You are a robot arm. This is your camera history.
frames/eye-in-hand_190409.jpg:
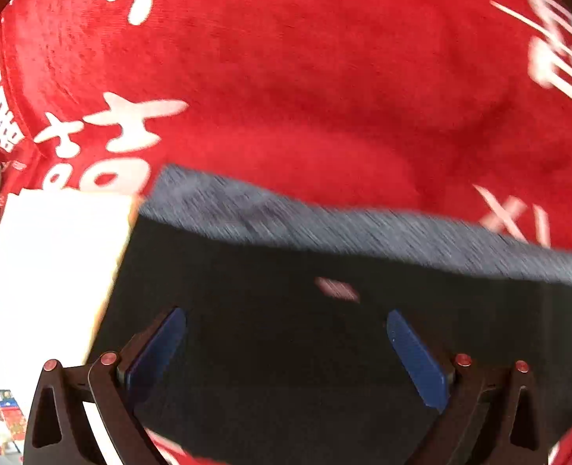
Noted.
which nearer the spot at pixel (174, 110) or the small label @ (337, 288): small label @ (337, 288)
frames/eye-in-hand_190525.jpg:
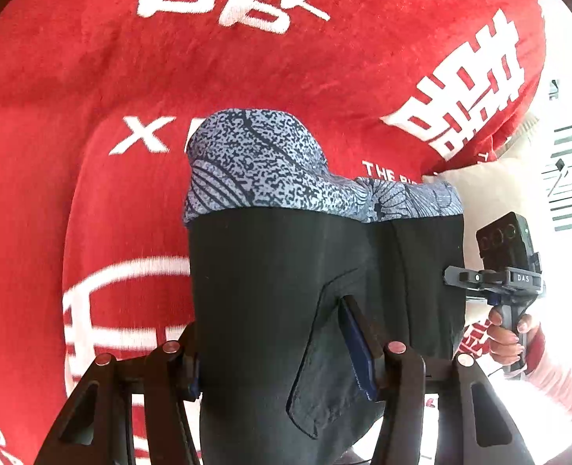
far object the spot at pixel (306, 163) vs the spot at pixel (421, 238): spot at pixel (421, 238)
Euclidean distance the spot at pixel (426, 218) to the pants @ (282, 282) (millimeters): 163
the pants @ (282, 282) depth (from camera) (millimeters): 93
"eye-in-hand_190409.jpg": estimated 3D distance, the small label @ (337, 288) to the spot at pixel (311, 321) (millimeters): 25
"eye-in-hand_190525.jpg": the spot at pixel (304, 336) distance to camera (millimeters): 95
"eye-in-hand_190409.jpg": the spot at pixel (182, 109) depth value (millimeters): 220
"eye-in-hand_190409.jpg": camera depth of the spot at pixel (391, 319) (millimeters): 105
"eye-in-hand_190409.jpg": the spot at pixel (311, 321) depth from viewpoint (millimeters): 135
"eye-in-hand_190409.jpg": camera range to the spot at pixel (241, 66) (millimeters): 160
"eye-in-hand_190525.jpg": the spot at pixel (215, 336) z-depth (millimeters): 84
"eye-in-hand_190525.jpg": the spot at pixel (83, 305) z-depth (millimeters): 154
